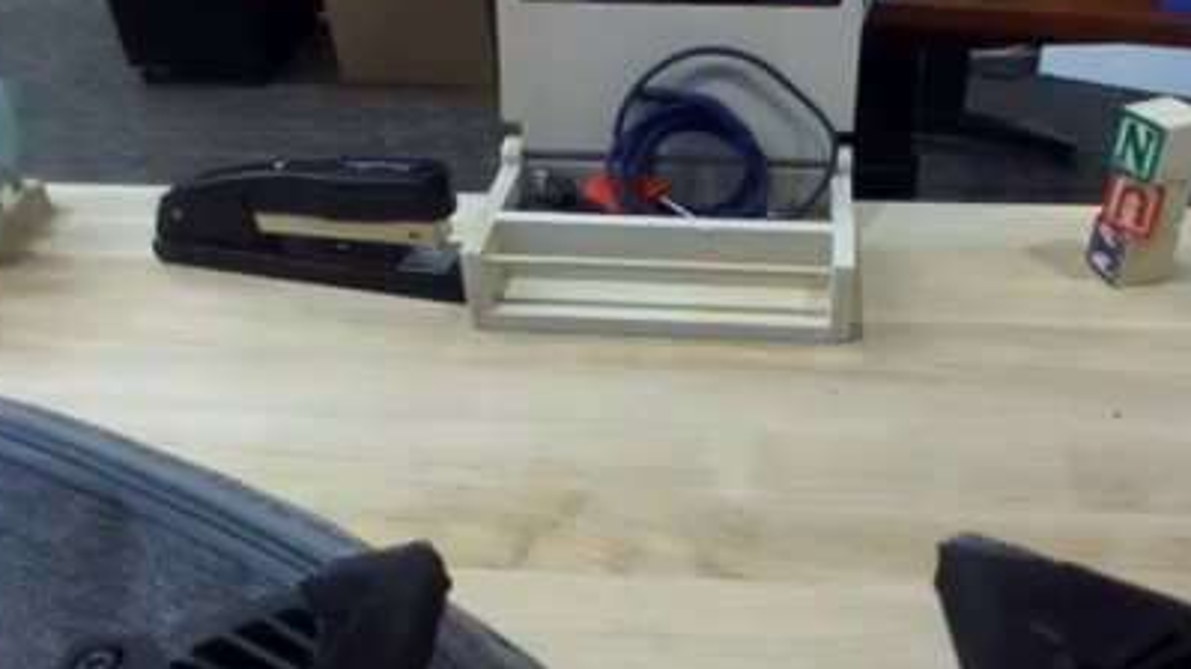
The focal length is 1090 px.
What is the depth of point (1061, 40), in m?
1.243
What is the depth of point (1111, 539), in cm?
41.4
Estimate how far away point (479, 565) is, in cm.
40.6
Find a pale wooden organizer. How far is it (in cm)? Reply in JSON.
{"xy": [643, 276], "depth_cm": 53.7}
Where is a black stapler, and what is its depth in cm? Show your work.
Pixel: (302, 219)
Endpoints: (309, 278), (318, 159)
Size in the image = √((318 - 309)² + (278 - 159)²) = 119 px
True size ≈ 6.1 cm
Depth = focal length × true size / size in the image = 1090 × 6.1 / 119 = 55.9 cm
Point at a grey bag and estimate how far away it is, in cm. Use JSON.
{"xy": [97, 536], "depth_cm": 30.3}
